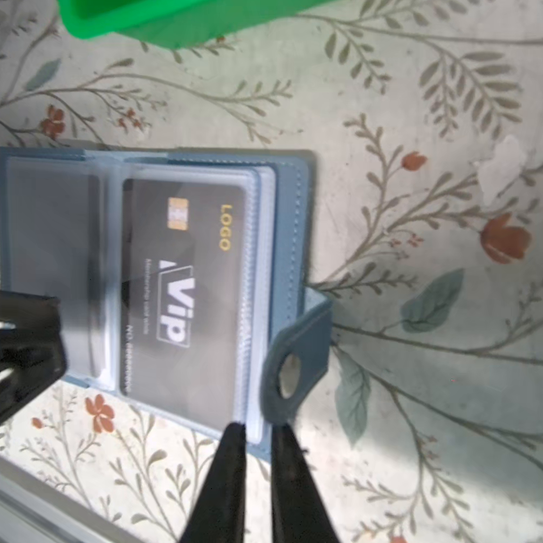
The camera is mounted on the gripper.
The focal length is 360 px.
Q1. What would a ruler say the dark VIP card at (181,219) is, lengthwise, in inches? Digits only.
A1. 3.3

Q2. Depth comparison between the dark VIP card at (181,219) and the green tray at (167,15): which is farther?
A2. dark VIP card

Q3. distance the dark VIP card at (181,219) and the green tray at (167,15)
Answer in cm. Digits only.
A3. 6.2

